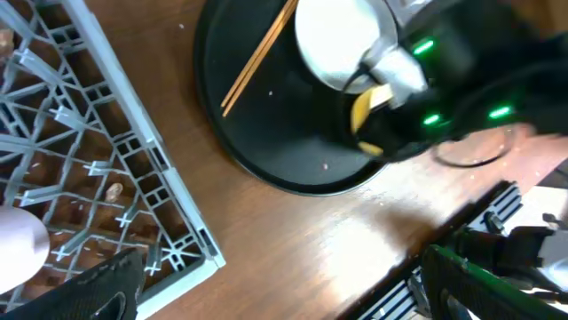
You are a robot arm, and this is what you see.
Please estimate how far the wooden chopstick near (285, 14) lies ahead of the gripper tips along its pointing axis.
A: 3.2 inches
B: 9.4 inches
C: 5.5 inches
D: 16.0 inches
D
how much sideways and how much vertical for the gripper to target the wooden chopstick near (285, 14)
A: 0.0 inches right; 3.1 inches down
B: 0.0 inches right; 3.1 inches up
B
